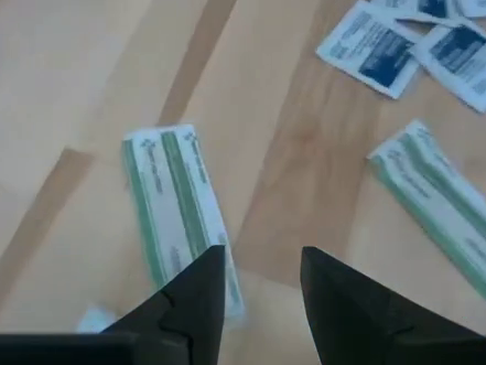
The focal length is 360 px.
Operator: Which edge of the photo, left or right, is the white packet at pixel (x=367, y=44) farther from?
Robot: Left.
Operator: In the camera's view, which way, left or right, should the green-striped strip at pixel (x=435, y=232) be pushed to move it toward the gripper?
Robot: Left.
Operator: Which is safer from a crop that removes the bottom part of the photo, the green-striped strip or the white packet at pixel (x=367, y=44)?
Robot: The white packet.
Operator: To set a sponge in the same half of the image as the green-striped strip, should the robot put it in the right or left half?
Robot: Right.
